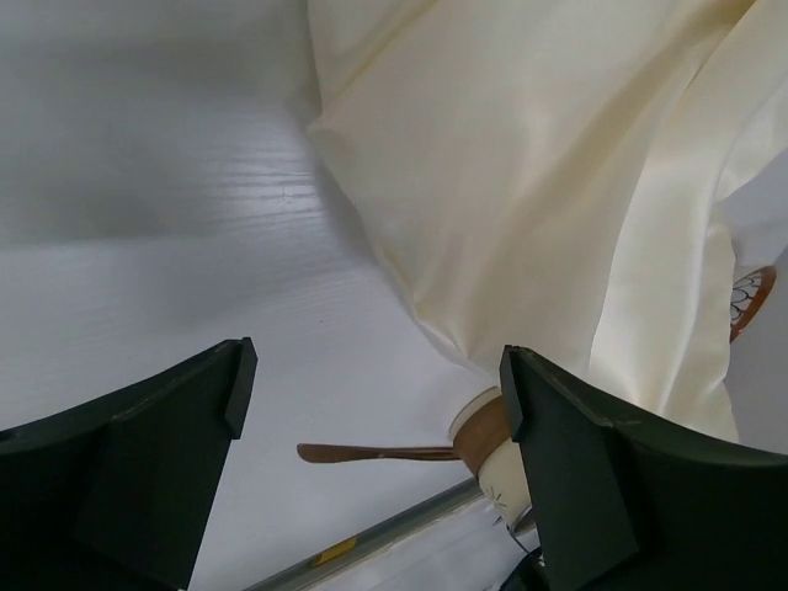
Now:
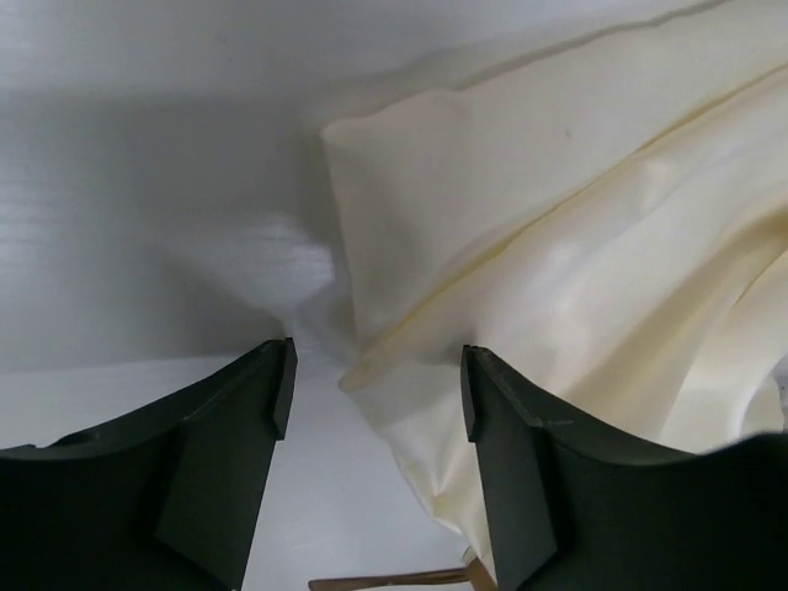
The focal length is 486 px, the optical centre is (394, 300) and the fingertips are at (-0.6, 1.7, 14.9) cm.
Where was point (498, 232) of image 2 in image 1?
out of view
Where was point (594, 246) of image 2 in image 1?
[543, 11]
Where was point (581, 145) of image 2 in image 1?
out of view
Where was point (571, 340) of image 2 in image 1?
[536, 121]
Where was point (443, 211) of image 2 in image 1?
out of view
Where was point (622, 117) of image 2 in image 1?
out of view
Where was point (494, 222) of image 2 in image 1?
out of view
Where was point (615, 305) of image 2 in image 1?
[575, 83]
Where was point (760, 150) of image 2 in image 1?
out of view
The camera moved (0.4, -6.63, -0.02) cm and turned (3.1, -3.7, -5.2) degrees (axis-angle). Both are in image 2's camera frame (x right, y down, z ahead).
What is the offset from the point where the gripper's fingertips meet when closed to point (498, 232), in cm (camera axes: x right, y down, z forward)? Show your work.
In image 1: out of view, so can't triangulate
Estimated depth ≈ 14.2 cm
Right of the camera = (x - centre x) × depth / focal length = (498 - 394) × 14.2 / 486 = 3.0 cm
Down from the camera = (y - centre y) × depth / focal length = (232 - 300) × 14.2 / 486 = -2.0 cm
From the fingertips = (right, down, depth) - fingertips = (3.0, -2.0, 14.2) - (-0.6, 1.7, 14.9) = (3.6, -3.7, -0.7) cm
Is that point where the fingertips would close? no
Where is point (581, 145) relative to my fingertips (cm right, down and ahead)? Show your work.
In image 1: out of view, so can't triangulate
Estimated depth ≈ 13.4 cm
Right of the camera = (x - centre x) × depth / focal length = (581 - 394) × 13.4 / 486 = 5.2 cm
Down from the camera = (y - centre y) × depth / focal length = (145 - 300) × 13.4 / 486 = -4.3 cm
From the fingertips = (right, down, depth) - fingertips = (5.2, -4.3, 13.4) - (-0.6, 1.7, 14.9) = (5.8, -6.0, -1.5) cm
Is that point where the fingertips would close? no
